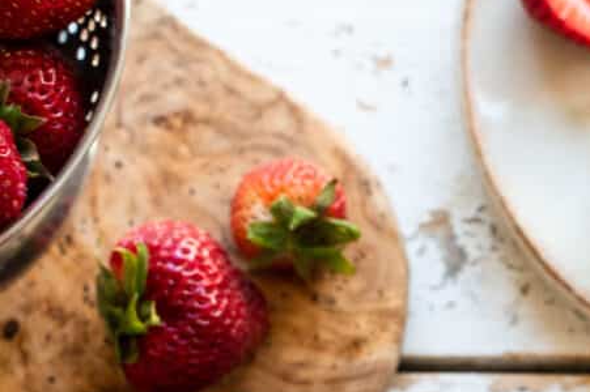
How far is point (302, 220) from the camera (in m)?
1.00
